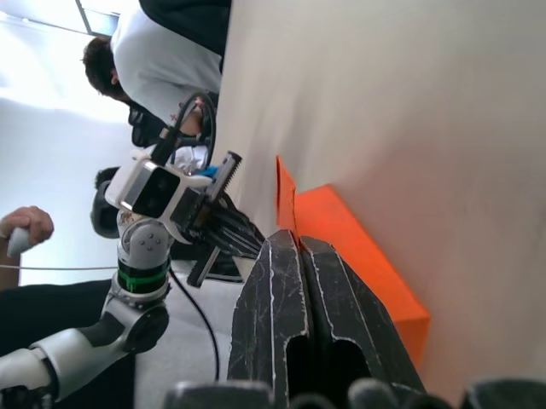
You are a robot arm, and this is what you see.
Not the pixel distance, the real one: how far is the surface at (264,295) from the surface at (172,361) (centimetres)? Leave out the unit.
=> 57.6
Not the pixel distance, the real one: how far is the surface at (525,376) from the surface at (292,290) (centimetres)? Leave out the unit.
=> 9.8
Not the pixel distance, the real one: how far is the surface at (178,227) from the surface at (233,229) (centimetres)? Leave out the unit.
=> 5.1
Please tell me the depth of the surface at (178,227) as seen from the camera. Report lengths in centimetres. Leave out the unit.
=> 27.4
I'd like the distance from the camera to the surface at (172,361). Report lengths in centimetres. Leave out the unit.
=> 55.6
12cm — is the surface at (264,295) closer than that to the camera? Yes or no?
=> Yes.
